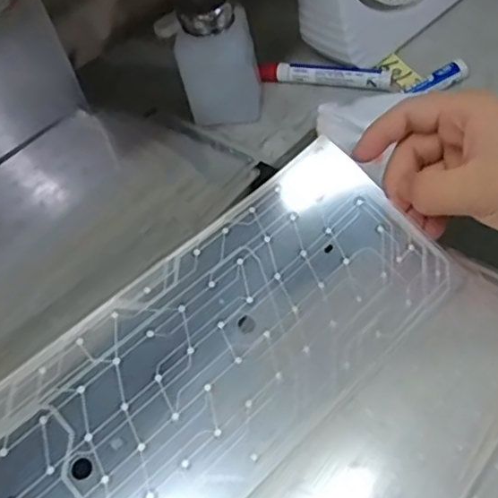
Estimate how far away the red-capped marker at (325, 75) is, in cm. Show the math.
Edge pixels: (259, 70), (391, 81)
Actual size parallel to the image plane ≈ 11.2 cm
Size in pixels = √((391 - 259)² + (81 - 70)²) = 132 px
Focal length ≈ 640 px
Depth = focal length · actual size / size in pixels = 640 · 11.2 / 132 = 54.3 cm
